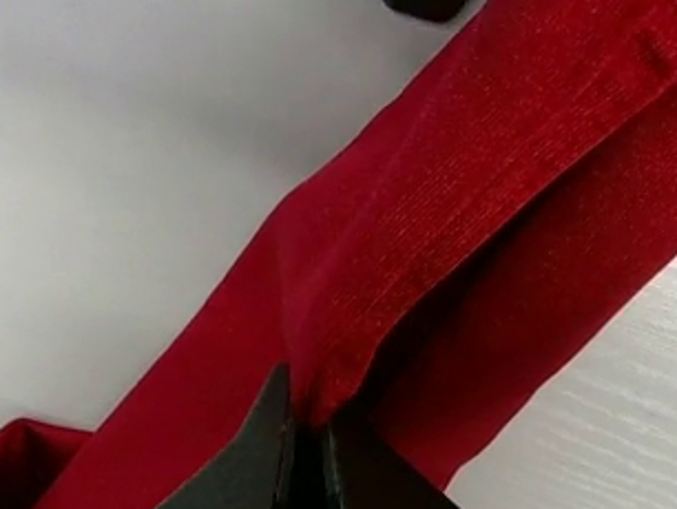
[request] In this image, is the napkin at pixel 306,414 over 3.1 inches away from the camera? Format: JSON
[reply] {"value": true}
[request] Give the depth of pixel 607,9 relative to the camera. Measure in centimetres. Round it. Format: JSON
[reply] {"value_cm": 12}
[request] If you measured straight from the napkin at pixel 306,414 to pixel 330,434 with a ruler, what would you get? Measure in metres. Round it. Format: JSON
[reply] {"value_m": 0.01}
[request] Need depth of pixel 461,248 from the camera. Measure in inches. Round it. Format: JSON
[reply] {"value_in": 5}
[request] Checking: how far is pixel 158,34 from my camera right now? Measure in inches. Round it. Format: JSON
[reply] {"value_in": 7}
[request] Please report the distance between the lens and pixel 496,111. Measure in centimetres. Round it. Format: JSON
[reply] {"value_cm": 12}
